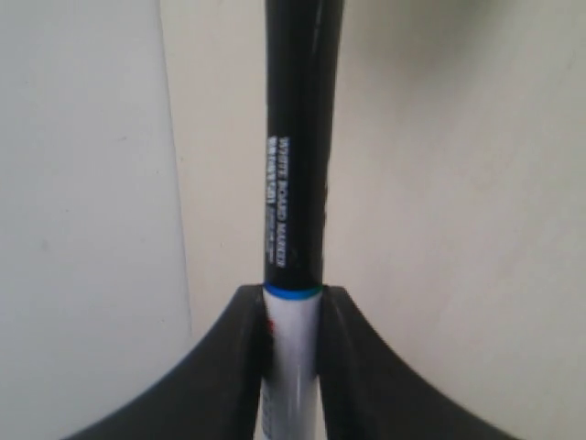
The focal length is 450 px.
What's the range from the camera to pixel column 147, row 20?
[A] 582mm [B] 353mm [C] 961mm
[B]
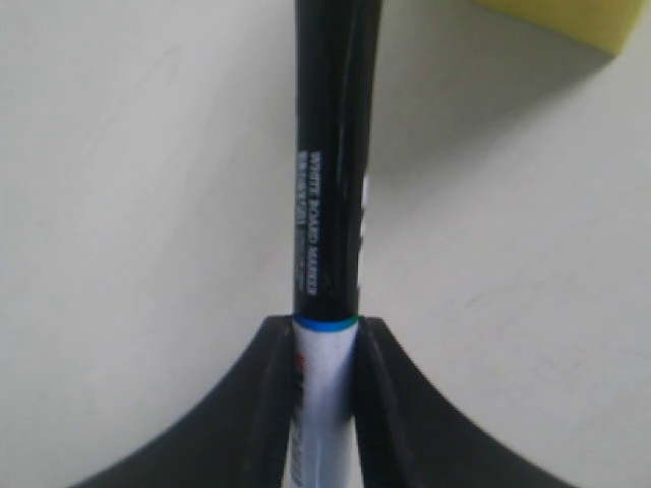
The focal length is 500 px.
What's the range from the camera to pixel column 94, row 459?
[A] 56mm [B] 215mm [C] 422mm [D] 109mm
[B]
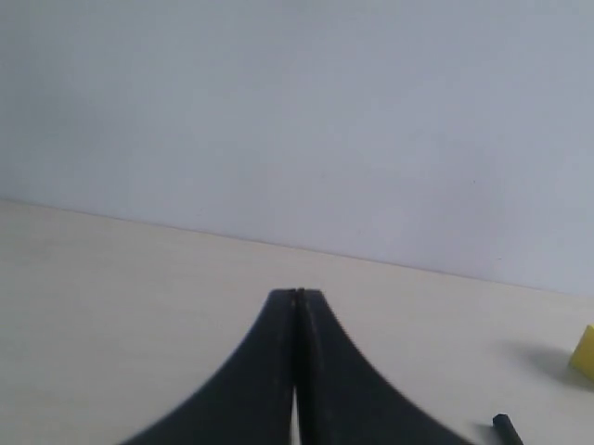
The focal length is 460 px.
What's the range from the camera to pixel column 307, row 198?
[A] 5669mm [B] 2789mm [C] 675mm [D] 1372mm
[C]
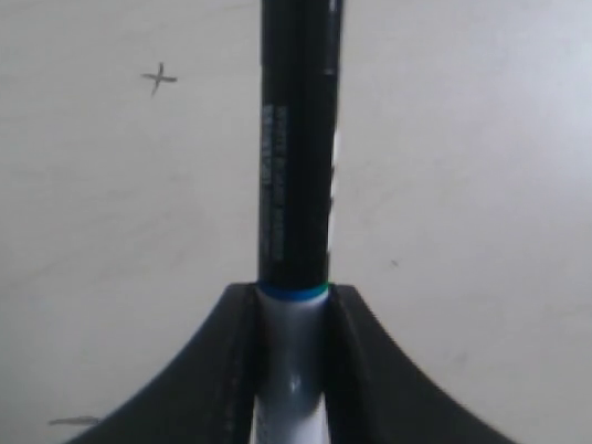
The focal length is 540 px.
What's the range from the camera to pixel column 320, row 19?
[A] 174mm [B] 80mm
[B]
